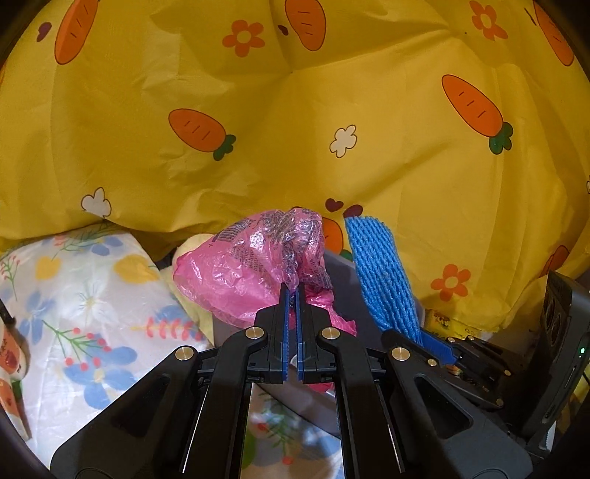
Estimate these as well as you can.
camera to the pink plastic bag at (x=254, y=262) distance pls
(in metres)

0.125 metres

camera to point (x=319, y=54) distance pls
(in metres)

0.351 metres

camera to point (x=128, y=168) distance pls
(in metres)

0.318 metres

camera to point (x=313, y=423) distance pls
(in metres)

0.171 metres

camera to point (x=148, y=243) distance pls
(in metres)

0.425 metres

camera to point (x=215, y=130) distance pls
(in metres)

0.421 metres

